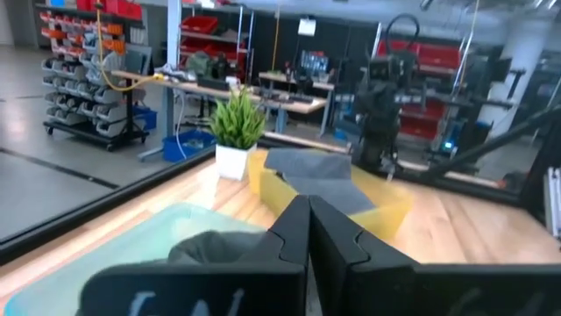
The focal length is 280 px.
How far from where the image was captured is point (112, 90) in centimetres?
279.3

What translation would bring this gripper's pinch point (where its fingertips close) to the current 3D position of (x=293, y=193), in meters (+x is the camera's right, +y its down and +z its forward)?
(0.005, 0.029, 0.305)

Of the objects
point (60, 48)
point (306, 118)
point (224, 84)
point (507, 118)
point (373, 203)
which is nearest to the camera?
point (373, 203)

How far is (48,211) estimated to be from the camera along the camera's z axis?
6.128 ft

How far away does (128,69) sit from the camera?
2.668 metres

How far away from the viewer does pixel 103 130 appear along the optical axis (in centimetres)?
290.9

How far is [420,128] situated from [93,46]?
3.822 metres

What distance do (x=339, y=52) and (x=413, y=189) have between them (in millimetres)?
4347

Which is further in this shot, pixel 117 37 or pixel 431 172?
pixel 117 37

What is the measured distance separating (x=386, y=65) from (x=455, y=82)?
3664mm

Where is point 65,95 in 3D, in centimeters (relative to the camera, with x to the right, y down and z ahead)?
(-233.1, -70.0, 300.5)

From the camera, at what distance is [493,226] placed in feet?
1.822

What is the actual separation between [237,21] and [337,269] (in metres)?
5.379

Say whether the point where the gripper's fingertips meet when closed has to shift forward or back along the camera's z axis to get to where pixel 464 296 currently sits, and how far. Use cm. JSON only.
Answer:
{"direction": "back", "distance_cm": 7.5}

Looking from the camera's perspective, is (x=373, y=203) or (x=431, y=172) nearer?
(x=373, y=203)

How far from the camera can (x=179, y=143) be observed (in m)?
2.847

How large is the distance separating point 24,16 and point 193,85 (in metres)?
4.950

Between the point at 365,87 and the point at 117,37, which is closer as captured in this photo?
the point at 365,87

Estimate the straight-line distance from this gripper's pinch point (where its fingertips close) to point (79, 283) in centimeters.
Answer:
29.4

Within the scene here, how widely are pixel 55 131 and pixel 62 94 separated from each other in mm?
499

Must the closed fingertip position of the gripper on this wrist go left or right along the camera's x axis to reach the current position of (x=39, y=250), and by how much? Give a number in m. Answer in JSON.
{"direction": "left", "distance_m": 0.292}

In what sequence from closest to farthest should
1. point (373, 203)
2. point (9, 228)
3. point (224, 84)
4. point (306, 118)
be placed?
point (373, 203)
point (9, 228)
point (224, 84)
point (306, 118)

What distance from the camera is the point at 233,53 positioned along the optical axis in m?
4.848

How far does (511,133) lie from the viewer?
24.96 inches

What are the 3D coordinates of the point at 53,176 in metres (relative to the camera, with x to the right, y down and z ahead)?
(-1.874, 0.132, 2.288)

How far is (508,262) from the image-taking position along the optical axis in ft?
1.460

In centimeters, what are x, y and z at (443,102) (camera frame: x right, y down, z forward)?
(204.4, -74.5, 359.7)
